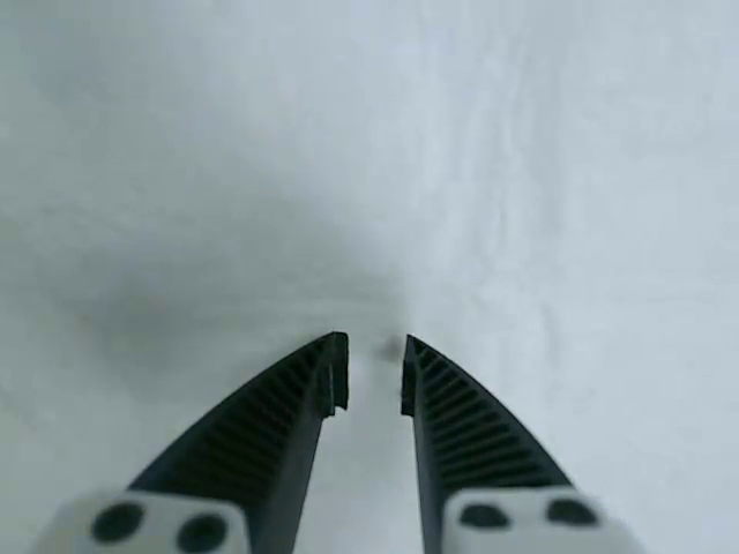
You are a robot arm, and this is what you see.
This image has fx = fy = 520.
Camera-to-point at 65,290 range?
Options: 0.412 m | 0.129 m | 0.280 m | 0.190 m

0.129 m

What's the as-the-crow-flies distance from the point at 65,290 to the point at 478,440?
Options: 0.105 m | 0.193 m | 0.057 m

0.105 m

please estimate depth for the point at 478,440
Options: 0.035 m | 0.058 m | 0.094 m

0.094 m

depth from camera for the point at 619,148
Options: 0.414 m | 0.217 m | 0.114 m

0.114 m

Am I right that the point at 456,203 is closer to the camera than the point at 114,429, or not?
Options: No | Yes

Yes

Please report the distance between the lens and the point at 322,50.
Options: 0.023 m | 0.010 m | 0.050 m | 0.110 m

0.110 m

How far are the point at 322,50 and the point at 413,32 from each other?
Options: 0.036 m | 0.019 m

0.019 m

